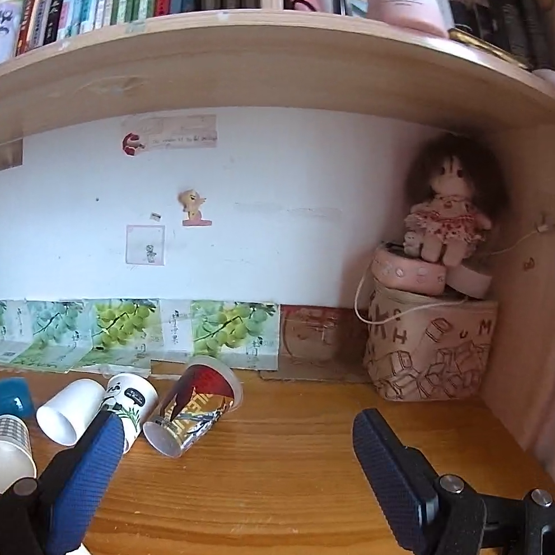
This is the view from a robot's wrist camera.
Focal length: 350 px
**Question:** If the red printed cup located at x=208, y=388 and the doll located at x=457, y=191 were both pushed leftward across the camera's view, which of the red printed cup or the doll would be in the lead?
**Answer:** the red printed cup

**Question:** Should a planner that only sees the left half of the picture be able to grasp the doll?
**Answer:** no

